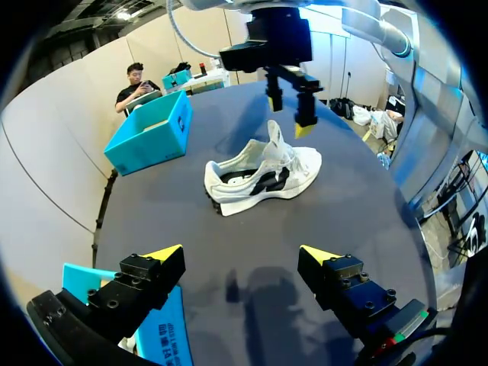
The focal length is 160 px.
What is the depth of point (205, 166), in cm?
47.4
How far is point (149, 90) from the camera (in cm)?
133.6
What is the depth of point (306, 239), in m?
0.303
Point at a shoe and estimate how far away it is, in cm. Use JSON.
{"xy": [263, 171], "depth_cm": 30.8}
